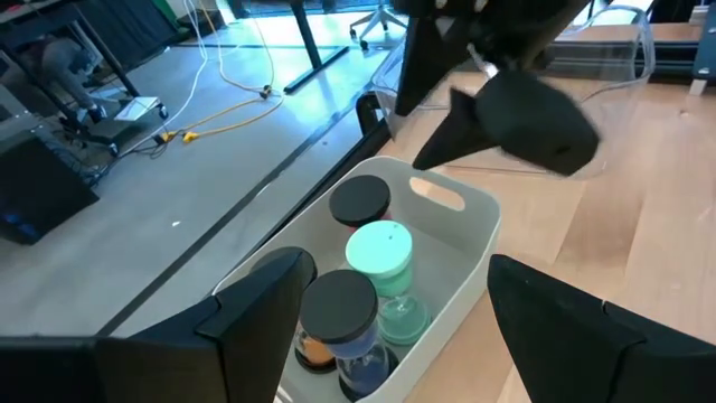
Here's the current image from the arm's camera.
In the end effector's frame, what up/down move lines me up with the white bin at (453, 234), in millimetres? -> Down: 83 millimetres.
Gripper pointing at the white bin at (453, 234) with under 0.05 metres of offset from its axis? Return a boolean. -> False
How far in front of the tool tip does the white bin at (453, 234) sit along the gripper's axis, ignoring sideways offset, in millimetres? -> 205 millimetres.
